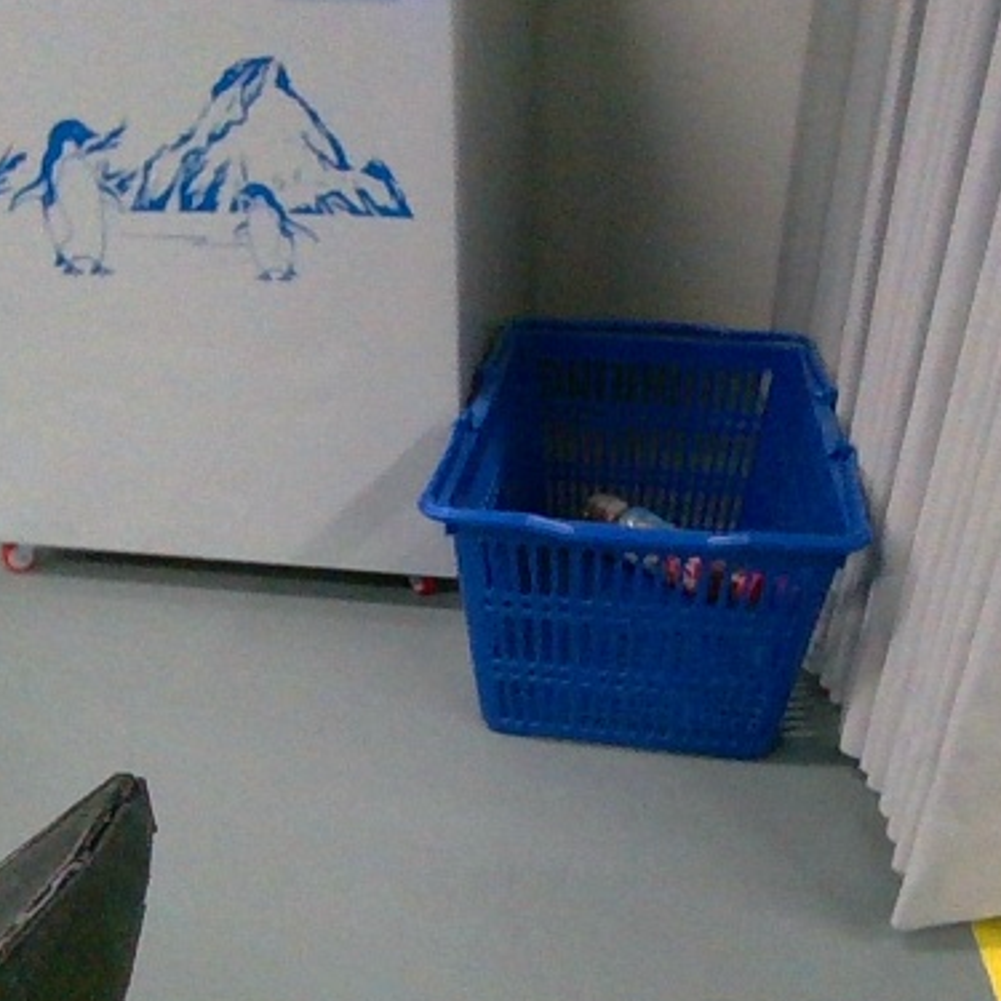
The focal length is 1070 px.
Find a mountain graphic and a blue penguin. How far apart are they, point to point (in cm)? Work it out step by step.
Mountain graphic: at (254, 137), depth ≈ 82.6 cm
Blue penguin: at (70, 185), depth ≈ 86.6 cm
Offset in the image plane ≈ 16.2 cm
Depth offset = 86.6 - 82.6 = 4.0 cm
Total distance = √(offset in the image plane² + depth offset²) = √(16.2² + 4.0²) = 16.7 cm
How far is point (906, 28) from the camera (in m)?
0.77
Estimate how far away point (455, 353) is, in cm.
90.8
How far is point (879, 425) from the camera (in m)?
0.81
